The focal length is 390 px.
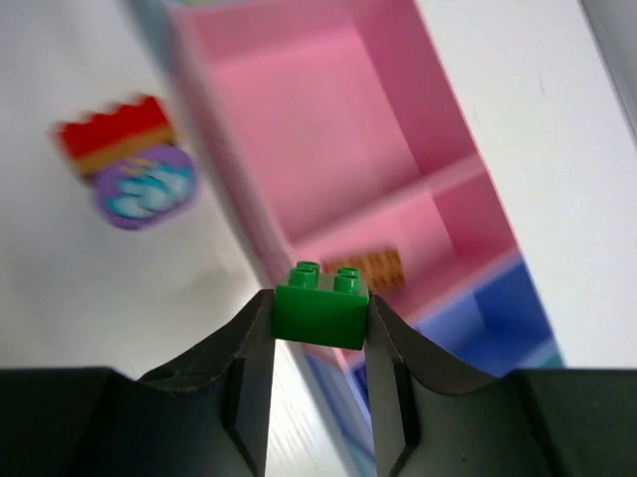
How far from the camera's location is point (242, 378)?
7.8cm

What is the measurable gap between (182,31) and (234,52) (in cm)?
6.8

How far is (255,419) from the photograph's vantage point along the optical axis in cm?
9.4

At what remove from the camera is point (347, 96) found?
1.065 feet

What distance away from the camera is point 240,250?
0.28m

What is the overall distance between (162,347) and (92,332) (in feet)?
0.14

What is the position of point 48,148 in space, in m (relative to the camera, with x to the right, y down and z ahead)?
(-0.173, -0.059, 0.241)

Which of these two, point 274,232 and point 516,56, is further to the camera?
point 516,56

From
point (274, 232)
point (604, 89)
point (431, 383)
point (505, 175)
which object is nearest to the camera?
point (431, 383)

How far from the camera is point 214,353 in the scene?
8.6cm

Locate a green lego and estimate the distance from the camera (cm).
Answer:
(321,309), 13.0 cm

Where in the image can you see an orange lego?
[366, 268]

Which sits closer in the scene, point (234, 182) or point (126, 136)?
point (126, 136)

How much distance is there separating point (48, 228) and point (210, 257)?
0.10 metres

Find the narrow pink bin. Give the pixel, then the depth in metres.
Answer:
(453,234), 0.344 metres

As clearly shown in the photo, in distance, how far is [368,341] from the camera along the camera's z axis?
0.396 feet

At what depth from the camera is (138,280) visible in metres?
0.26

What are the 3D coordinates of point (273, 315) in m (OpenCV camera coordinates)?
(-0.017, 0.024, 0.128)

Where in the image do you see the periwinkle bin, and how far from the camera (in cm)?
(503, 308), 33.0 cm

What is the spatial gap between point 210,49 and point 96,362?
216 millimetres

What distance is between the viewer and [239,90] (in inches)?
11.40
